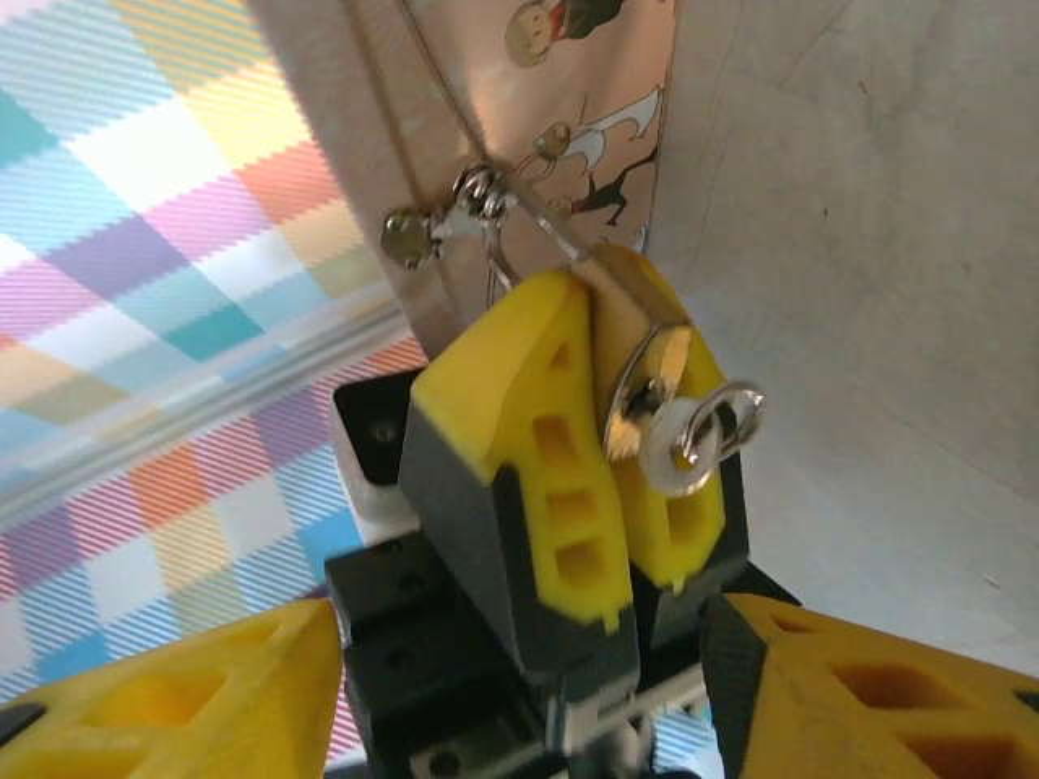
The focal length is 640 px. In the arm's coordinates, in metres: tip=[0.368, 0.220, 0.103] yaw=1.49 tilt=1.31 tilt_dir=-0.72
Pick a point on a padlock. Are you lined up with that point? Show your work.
Padlock: pixel (630, 301)
Spot straight below the gripper: (1036, 381)
Error right in the picture ≈ -0.039 m
Error up in the picture ≈ 0.000 m
Picture right, in the arm's axes = (cos(yaw), sin(yaw)) = (cos(1.49), sin(1.49)) = (0.081, 0.997)
Picture up, in the arm's axes = (-sin(yaw), cos(yaw)) = (-0.997, 0.081)
Move = error right * picture right + error up * picture up = -0.039 * (0.081, 0.997) + 0.000 * (-0.997, 0.081) = (-0.003, -0.039) m
Target = tip + move = (0.368, 0.220) + (-0.003, -0.039) = (0.365, 0.181) m
Distance to move = sqrt((-0.003)^2 + (-0.039)^2) = 0.039 m
Lined up (within 0.02 m)? 0.039 >= 0.02, so no
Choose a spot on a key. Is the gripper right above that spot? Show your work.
Key: pixel (668, 437)
Spot straight below the gripper: (1036, 381)
Error right in the picture ≈ -0.017 m
Error up in the picture ≈ -0.007 m
Picture right, in the arm's axes = (cos(yaw), sin(yaw)) = (cos(1.49), sin(1.49)) = (0.081, 0.997)
Picture up, in the arm's axes = (-sin(yaw), cos(yaw)) = (-0.997, 0.081)
Move = error right * picture right + error up * picture up = -0.017 * (0.081, 0.997) + (-0.007) * (-0.997, 0.081) = (0.006, -0.018) m
Target = tip + move = (0.368, 0.220) + (0.006, -0.018) = (0.374, 0.202) m
Distance to move = sqrt(0.006^2 + (-0.018)^2) = 0.019 m
Lined up (within 0.02 m)? 0.019 < 0.02, so yes
